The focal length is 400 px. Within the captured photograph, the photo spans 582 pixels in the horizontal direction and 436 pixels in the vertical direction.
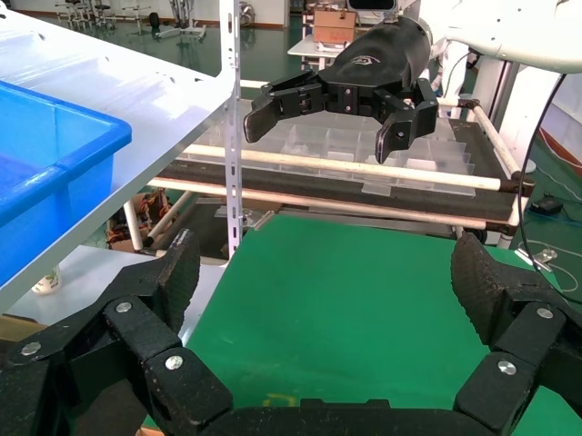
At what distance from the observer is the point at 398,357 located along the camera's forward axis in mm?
534

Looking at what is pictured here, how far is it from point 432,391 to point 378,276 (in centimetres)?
22.0

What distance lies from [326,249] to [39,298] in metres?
0.558

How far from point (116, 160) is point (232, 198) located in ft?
1.044

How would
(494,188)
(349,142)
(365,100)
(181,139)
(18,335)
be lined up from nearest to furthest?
(365,100), (181,139), (18,335), (494,188), (349,142)

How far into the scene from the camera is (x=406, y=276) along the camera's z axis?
67.5 cm

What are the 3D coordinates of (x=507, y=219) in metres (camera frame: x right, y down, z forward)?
(0.499, 0.003, 0.887)

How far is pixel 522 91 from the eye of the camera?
1.469m

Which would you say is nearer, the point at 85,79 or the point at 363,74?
the point at 363,74

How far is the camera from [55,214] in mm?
293

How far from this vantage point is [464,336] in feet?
1.861

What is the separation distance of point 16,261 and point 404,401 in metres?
0.434

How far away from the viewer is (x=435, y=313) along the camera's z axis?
604 mm

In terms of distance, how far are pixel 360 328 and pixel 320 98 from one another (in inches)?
14.32

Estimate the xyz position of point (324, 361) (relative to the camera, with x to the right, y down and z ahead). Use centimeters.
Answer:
(4.5, 19.4, 52.6)

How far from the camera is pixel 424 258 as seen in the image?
28.23 inches

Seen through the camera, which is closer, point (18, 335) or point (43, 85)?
point (43, 85)

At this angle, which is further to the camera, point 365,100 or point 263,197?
point 263,197

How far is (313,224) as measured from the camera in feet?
2.608

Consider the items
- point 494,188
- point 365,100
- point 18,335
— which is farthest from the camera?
point 494,188

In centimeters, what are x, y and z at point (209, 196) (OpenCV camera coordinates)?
(-33.0, -8.7, 163.3)

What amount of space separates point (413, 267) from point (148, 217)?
1.320 m

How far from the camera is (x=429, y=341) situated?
559 millimetres
